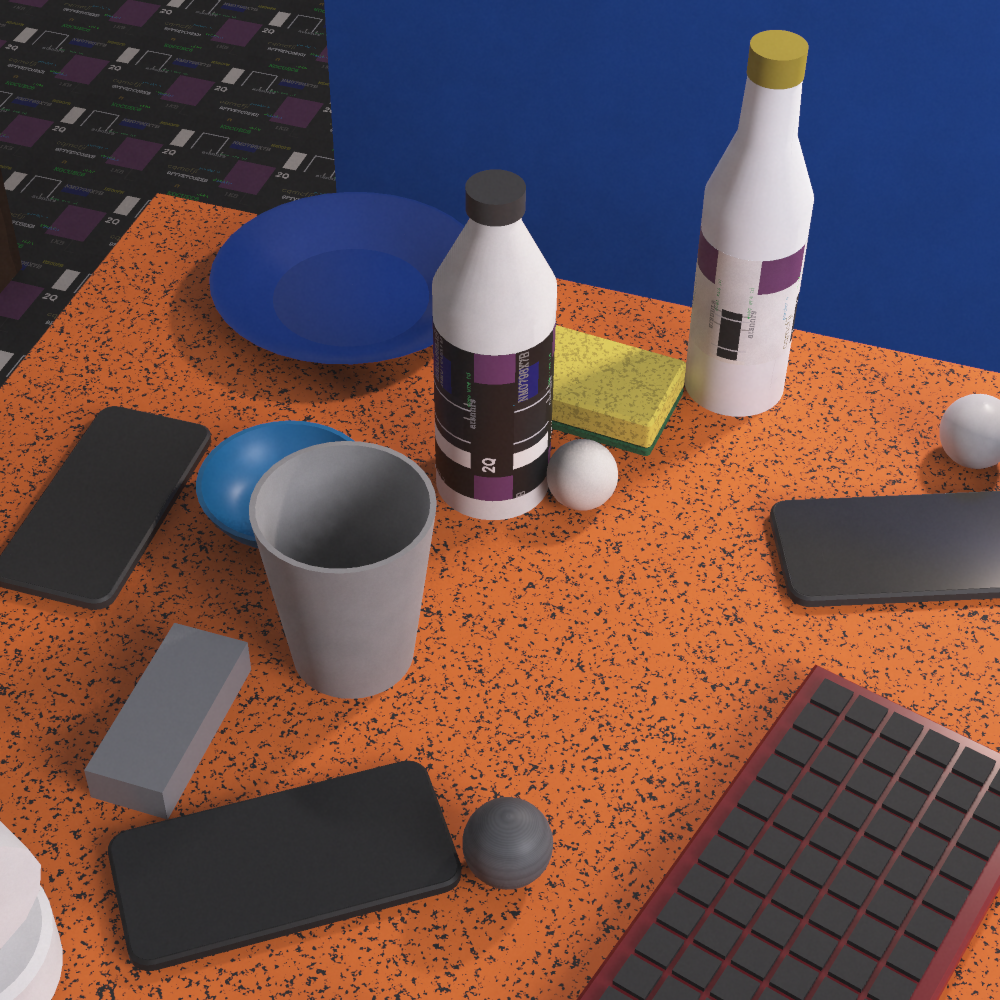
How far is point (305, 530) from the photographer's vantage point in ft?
3.02

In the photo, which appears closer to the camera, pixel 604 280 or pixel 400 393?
pixel 400 393

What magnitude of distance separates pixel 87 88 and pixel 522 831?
6.537ft

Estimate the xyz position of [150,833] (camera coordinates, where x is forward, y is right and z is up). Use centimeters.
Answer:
(85.5, -16.4, -15.7)

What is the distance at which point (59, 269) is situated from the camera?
2.28 m

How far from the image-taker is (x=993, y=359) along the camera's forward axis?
4.909 feet

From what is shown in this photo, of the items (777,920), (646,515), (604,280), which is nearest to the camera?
(777,920)

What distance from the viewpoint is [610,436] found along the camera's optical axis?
1.05 metres

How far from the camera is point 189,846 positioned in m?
0.85

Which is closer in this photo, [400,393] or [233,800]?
[233,800]

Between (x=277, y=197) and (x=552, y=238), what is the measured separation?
91.7 centimetres

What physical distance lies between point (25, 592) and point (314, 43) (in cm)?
184.3

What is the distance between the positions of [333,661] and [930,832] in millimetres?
298

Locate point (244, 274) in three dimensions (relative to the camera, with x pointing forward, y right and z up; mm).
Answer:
(1149, -161, 142)

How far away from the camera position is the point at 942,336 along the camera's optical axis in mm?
1497

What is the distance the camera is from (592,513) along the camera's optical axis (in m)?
1.02

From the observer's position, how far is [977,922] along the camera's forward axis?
2.691 feet

